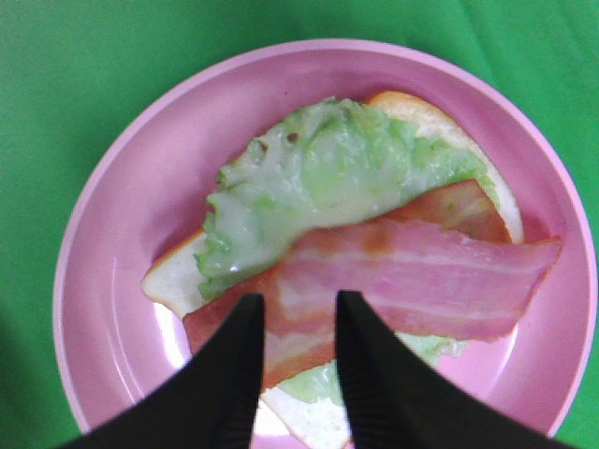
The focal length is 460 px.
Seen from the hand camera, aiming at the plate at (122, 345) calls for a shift down.
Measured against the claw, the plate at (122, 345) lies left.
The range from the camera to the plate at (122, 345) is 18.8 centimetres.
